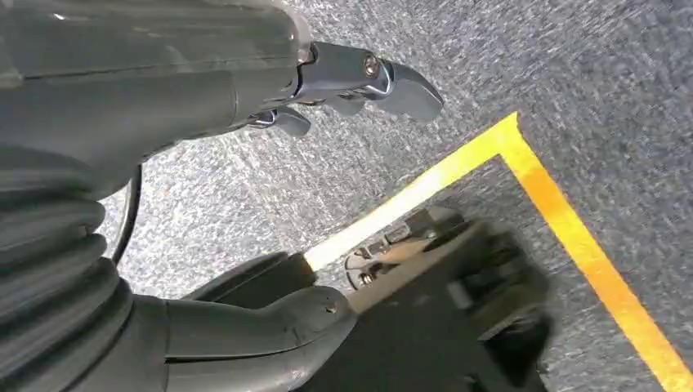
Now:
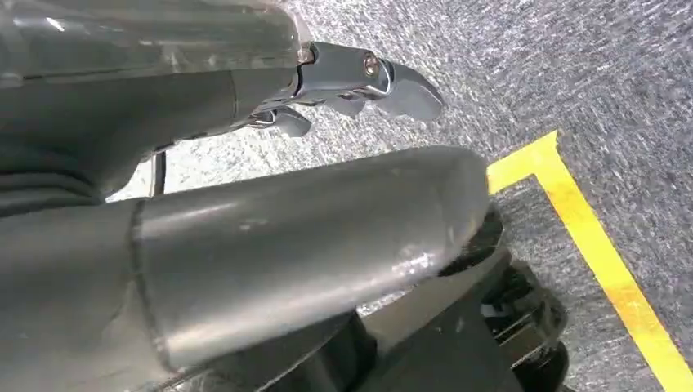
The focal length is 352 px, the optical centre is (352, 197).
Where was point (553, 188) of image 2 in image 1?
[518, 166]
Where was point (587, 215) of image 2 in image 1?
[552, 189]
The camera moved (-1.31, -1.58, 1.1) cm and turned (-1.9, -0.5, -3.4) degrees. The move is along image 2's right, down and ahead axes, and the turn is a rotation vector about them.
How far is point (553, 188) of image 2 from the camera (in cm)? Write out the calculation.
In image 1: (518, 166)
Lens distortion: small
With the camera's turn undone = (518, 166) rotated by (1.9, 0.5, 3.4) degrees = (524, 164)
Disparity in x = 524 − 553 = -29 px
Pixels from centre = 524 − 352 = 172 px
Depth = (focal length × move right − pixels from centre × move ahead) / disparity = (352 × (-1.31) − 172 × 1.1) / (-29) = (-461.12 − 189.2) / (-29) = -650.32 / (-29) = 22.4 cm
